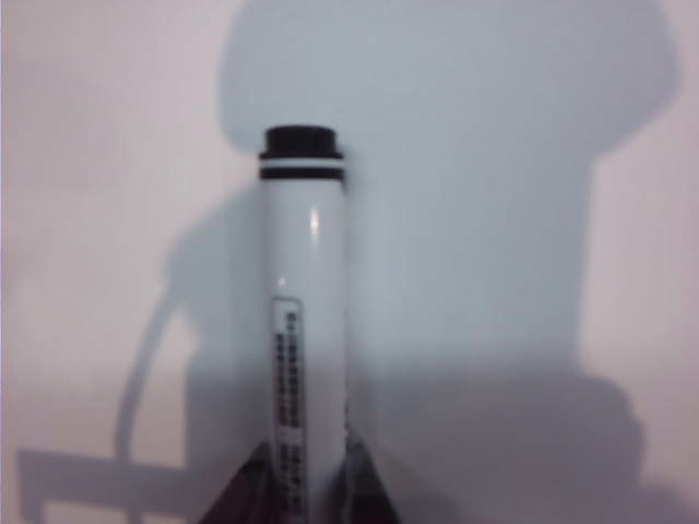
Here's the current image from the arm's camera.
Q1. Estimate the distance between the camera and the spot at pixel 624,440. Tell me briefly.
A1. The spot at pixel 624,440 sits about 9.6 centimetres away.

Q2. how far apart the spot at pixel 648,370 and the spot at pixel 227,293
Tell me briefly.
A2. 8.4 centimetres or so.

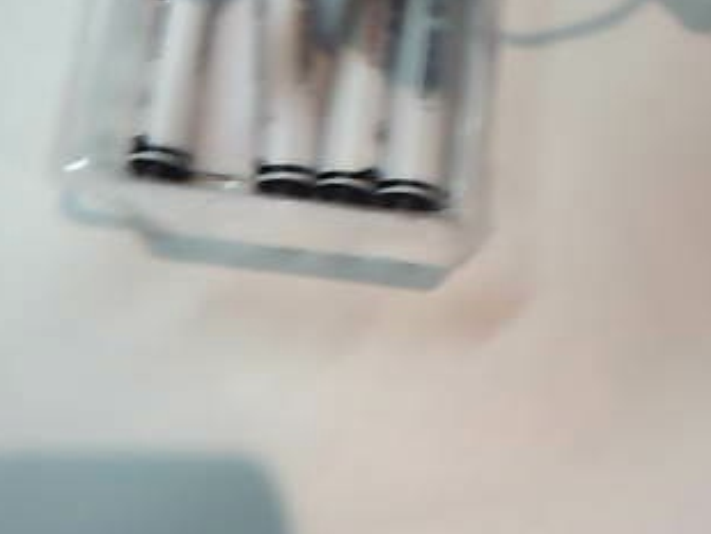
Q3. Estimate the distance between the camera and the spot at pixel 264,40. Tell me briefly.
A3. The spot at pixel 264,40 sits about 27.1 centimetres away.

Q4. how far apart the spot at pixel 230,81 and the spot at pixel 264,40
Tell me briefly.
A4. 1.5 centimetres or so.

